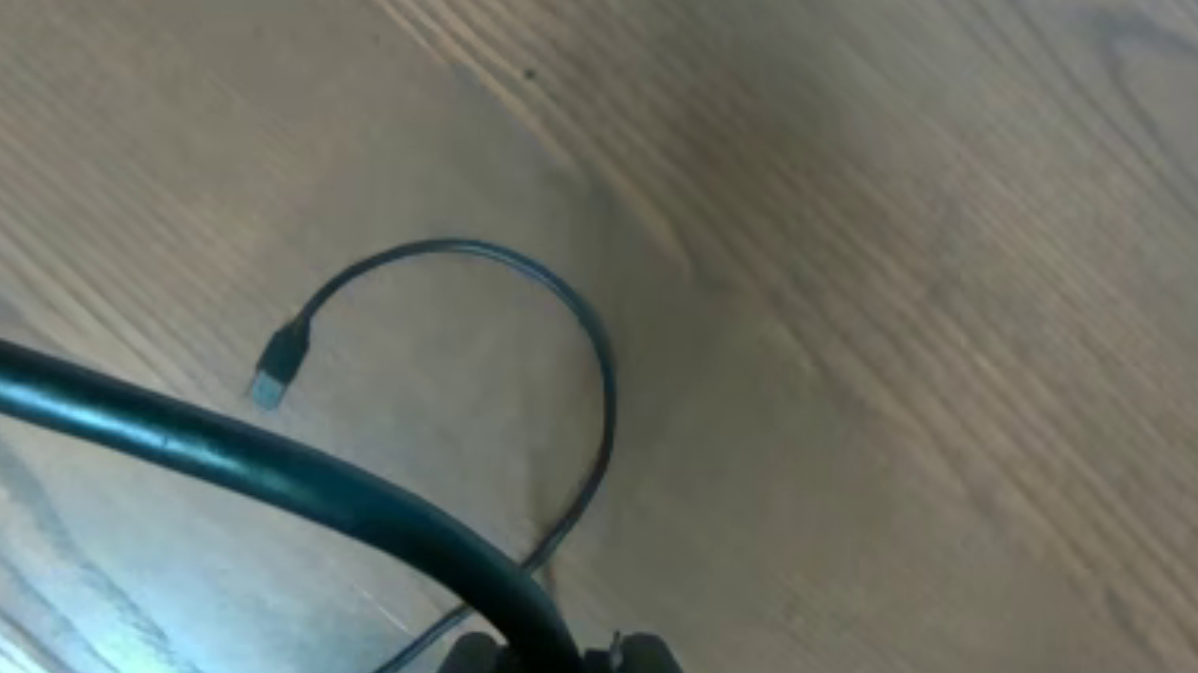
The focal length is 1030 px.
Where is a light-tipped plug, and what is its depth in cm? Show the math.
Position in the image: (286, 349)
Edge pixels: (258, 406), (299, 324)
Span in the image = sqrt((299 - 258)**2 + (406 - 324)**2) = 92 px
Real span ~ 3.6 cm
Distance = focal length * real span / span in the image = 1030 * 3.6 / 92 = 40.3 cm
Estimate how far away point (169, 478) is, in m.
0.39
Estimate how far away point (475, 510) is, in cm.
41.5
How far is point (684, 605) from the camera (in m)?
0.42
